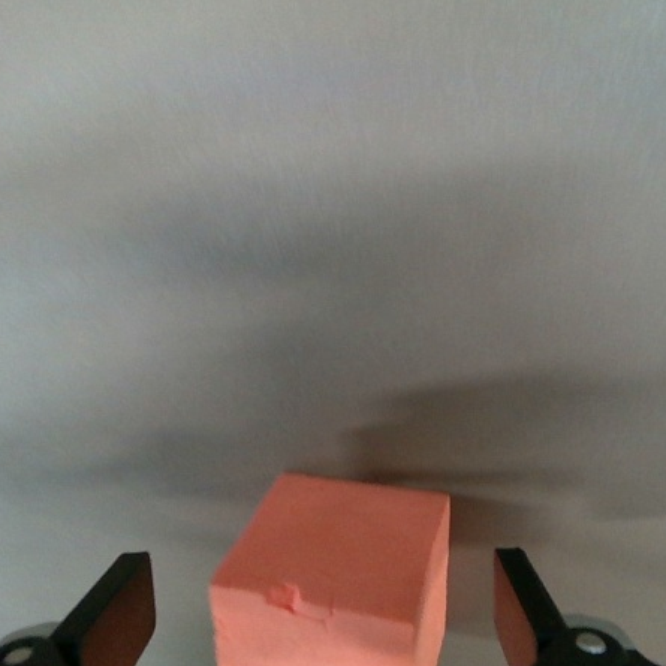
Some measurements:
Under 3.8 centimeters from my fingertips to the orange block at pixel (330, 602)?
Yes
